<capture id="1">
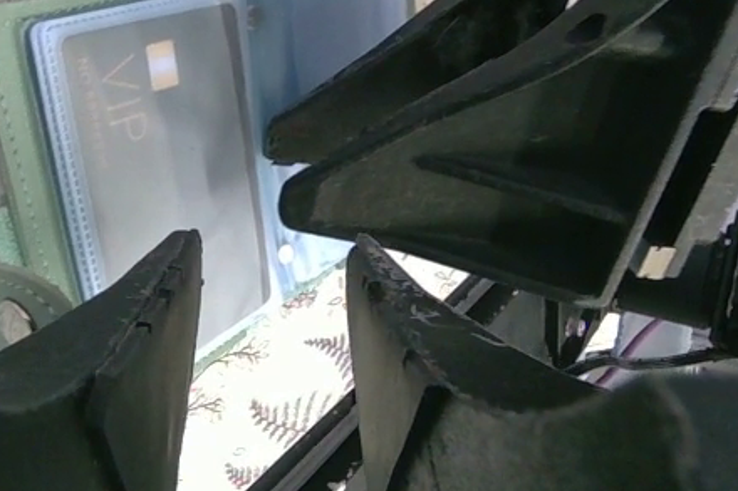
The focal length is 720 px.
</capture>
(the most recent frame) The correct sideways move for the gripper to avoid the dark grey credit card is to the right.
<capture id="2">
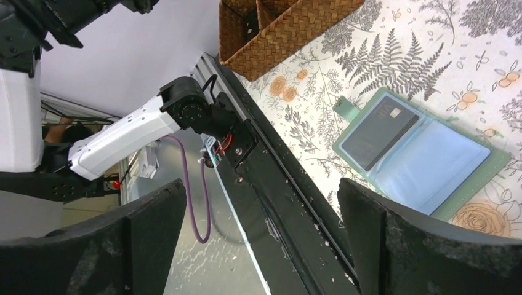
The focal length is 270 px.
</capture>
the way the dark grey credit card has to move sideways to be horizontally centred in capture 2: left.
